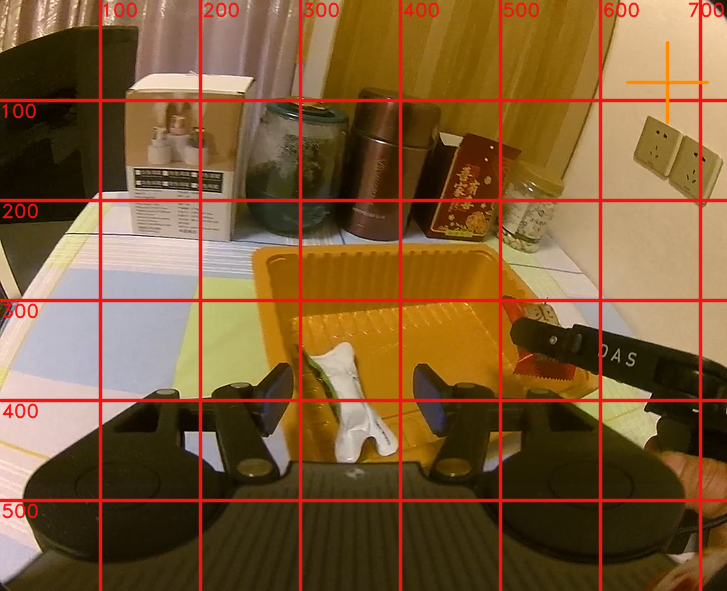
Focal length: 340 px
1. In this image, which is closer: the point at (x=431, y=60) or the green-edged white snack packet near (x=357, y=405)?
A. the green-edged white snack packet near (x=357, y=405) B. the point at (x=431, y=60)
A
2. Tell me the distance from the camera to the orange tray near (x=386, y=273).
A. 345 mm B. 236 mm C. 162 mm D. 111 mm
A
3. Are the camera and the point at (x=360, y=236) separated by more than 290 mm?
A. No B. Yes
B
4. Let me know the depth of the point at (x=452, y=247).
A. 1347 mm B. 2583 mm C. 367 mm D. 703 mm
C
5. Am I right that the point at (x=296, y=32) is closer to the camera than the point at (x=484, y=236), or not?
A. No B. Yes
A
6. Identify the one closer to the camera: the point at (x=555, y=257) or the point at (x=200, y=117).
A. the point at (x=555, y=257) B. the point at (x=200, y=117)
B
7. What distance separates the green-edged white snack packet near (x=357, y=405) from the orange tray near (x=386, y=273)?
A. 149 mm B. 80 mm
A
